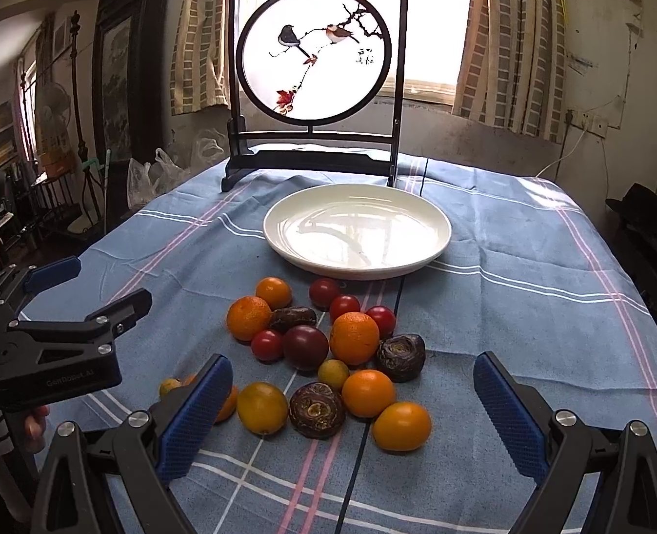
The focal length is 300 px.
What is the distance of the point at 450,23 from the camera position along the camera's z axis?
83.5 cm

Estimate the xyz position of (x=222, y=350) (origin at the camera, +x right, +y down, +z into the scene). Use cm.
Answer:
(-10.1, 7.7, 26.3)

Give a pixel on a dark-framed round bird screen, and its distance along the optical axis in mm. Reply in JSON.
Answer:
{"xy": [316, 49], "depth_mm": 454}

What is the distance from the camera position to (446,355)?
0.806 feet

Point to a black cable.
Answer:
(357, 466)

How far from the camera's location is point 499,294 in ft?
1.042

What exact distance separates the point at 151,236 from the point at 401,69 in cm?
51.5

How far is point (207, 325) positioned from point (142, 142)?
61.53 inches

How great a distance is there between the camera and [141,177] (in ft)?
3.690

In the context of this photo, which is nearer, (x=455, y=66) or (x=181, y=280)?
(x=181, y=280)

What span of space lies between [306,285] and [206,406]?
9.85 inches

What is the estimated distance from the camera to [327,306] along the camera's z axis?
0.304m

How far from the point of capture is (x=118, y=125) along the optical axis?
4.181 feet

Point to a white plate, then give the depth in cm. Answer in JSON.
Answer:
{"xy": [358, 229], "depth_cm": 42.8}

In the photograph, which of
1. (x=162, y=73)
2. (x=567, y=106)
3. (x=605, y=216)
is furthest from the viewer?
(x=162, y=73)

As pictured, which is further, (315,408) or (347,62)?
(347,62)

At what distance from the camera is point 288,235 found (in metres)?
0.413

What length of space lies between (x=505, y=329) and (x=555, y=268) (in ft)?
0.599

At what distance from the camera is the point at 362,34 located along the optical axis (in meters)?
0.427

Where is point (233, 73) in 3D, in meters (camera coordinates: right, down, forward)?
(-0.205, -0.396, 0.507)
